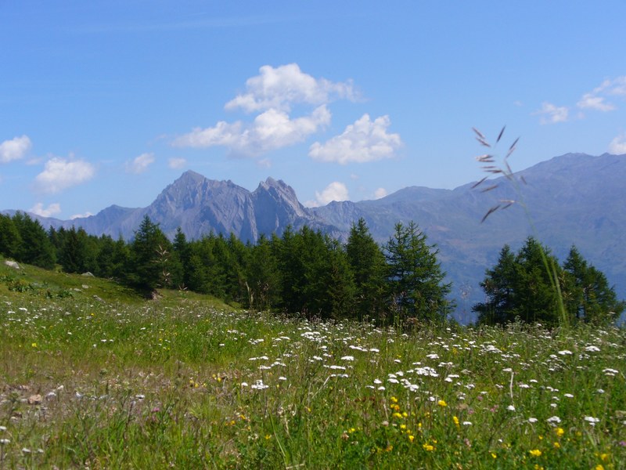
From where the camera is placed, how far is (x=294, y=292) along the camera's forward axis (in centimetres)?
5569

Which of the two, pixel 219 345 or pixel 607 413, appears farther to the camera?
pixel 219 345

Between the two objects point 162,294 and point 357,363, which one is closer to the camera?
point 357,363

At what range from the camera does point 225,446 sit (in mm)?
4180

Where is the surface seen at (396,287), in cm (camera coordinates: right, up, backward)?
(735, -466, -4434)

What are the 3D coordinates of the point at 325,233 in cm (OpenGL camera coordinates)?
(159, 15, -6600)

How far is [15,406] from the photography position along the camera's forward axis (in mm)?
4695

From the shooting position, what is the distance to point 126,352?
29.1 ft

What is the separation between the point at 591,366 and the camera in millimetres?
6668

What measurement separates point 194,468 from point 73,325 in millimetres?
8001

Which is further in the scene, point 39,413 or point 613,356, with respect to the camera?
point 613,356

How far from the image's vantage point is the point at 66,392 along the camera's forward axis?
5859mm

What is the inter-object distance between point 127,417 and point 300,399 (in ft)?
5.11

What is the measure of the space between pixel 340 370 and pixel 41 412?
3.37 metres

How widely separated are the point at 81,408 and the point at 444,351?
552 centimetres

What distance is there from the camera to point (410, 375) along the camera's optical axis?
6.32 m

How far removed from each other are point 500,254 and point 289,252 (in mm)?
24667

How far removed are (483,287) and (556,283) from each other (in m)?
22.5

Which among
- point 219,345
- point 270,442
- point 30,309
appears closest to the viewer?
point 270,442

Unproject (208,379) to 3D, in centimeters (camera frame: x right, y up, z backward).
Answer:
(-144, -199, -692)

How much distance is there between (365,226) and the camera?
58.0 m

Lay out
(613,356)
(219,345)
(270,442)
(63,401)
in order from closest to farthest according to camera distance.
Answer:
(270,442) → (63,401) → (613,356) → (219,345)

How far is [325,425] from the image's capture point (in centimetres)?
427
